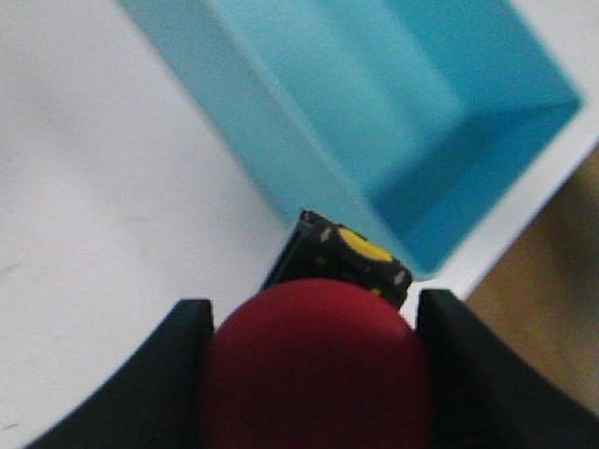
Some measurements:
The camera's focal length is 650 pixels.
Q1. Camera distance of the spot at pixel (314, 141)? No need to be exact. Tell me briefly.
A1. Roughly 0.40 m.

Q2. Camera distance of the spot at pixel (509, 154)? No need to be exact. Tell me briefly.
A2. Roughly 0.52 m.

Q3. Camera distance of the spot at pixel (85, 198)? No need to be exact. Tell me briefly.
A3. Roughly 0.43 m.

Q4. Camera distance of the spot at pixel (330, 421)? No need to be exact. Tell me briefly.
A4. Roughly 0.09 m.

